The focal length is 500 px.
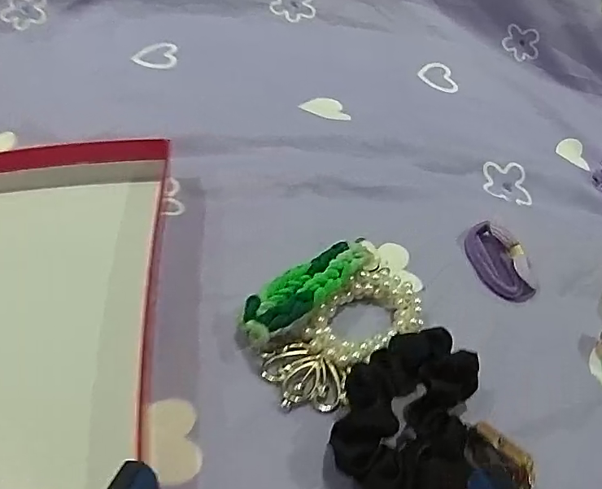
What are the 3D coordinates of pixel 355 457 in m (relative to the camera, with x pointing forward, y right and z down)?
(0.168, 0.019, 0.076)

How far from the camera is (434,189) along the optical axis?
32.3 centimetres

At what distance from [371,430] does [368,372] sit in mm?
24

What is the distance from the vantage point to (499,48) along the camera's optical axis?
48.4cm

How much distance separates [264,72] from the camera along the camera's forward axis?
1.251ft

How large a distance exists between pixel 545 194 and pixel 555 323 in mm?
129

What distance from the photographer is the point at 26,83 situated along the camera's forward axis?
345 millimetres

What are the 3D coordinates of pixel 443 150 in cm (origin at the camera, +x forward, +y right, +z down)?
(35.5, 10.3, -7.1)

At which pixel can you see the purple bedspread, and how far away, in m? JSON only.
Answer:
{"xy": [337, 49], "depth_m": 0.423}

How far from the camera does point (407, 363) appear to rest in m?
0.20

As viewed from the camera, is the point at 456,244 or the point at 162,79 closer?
the point at 456,244

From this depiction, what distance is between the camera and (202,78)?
366mm

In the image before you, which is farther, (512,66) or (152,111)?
(512,66)

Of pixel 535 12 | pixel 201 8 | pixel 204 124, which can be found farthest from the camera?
pixel 535 12

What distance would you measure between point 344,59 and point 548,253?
0.772 ft

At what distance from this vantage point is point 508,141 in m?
0.40

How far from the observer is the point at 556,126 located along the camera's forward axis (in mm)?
441

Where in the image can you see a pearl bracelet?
[386, 313]

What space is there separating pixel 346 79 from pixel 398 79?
0.05m

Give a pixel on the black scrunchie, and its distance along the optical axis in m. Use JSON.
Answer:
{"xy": [406, 423], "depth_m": 0.188}
